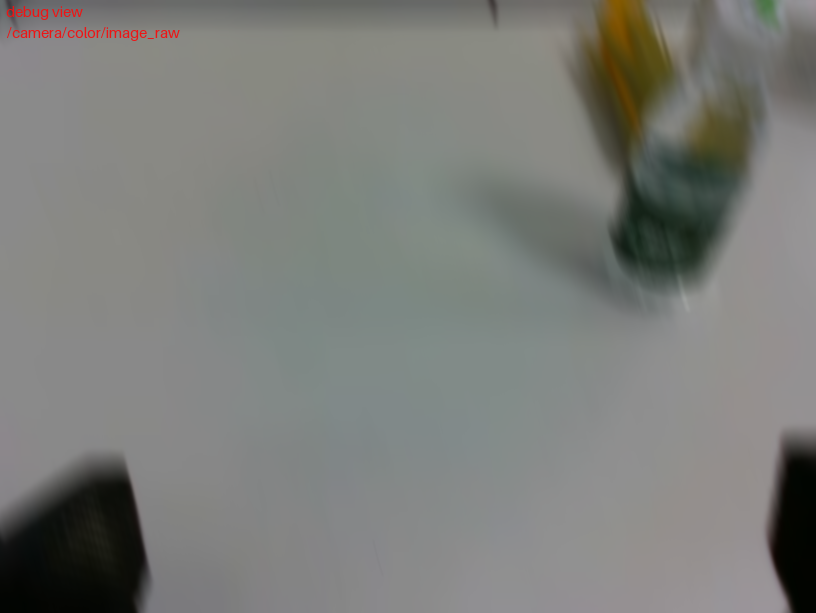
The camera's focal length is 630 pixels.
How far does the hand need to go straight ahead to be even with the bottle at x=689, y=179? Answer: Close to 27.3 cm.
